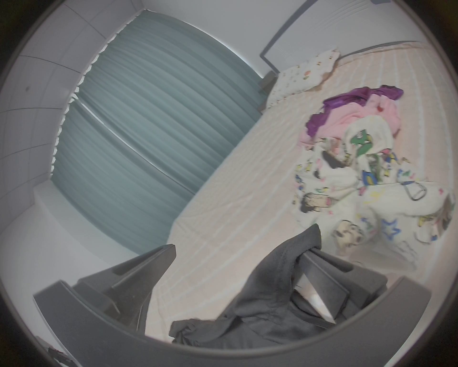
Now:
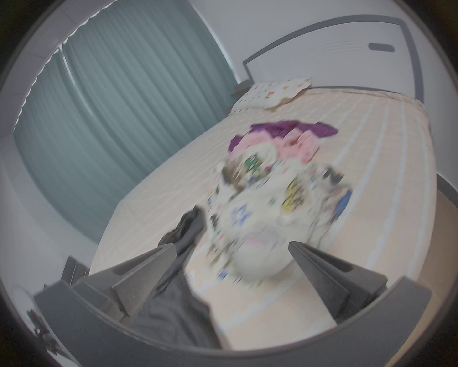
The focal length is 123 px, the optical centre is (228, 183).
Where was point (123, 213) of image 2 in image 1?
[183, 233]
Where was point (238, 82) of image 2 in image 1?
[262, 77]
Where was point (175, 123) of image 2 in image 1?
[214, 134]
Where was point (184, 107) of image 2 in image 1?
[218, 116]
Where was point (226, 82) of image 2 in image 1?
[249, 81]
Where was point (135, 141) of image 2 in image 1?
[179, 160]
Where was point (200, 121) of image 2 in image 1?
[237, 125]
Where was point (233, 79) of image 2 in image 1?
[256, 75]
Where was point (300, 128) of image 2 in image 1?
[374, 93]
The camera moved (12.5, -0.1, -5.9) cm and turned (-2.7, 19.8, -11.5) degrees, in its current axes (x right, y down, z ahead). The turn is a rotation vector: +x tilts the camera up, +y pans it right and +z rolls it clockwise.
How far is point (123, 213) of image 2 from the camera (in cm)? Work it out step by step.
In image 1: (183, 233)
Lens distortion: too large to triangulate
Estimated depth ≈ 71.3 cm
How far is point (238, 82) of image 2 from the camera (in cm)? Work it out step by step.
In image 1: (262, 77)
Lens distortion: too large to triangulate
Estimated depth ≈ 134.5 cm
